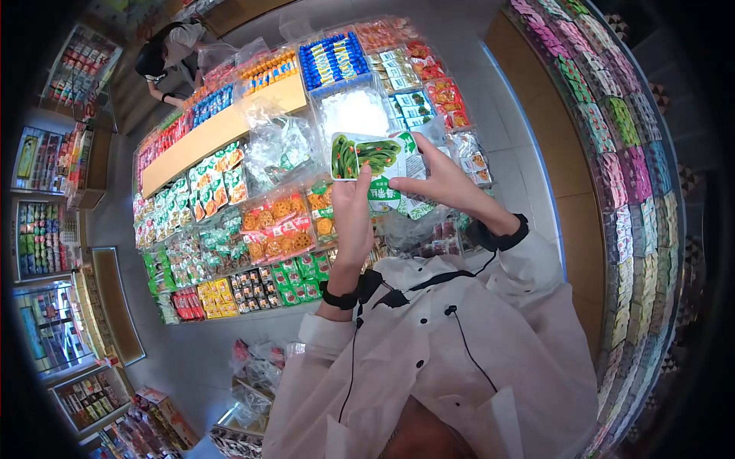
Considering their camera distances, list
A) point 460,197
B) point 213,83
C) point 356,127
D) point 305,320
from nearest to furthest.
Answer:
point 460,197, point 305,320, point 356,127, point 213,83

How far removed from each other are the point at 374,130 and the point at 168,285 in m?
1.249

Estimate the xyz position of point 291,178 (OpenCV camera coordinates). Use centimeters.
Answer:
(-21.6, -15.1, 65.9)

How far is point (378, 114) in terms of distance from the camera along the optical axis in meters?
0.705

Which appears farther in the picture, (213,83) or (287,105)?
(213,83)

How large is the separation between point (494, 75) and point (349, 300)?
2077 mm

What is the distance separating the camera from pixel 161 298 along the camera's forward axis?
1.064 m

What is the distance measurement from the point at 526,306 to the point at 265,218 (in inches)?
31.04

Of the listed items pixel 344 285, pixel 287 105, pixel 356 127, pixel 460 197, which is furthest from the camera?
pixel 356 127

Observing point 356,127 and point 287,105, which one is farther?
point 356,127

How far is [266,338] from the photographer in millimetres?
1679

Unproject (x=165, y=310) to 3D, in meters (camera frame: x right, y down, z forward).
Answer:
(-1.291, 0.531, 1.036)

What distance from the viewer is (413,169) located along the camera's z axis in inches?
12.98

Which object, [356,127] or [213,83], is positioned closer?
[356,127]

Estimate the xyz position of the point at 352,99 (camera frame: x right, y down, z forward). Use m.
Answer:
(-0.039, -0.428, 0.687)

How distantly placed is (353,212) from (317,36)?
1004 mm

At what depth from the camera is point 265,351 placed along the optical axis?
5.109 feet

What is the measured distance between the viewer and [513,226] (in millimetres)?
289

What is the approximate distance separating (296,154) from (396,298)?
477 millimetres

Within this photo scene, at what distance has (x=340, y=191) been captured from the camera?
13.21 inches

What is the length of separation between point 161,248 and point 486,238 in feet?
4.549

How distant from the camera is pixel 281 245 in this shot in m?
0.786

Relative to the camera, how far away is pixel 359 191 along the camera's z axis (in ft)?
1.061
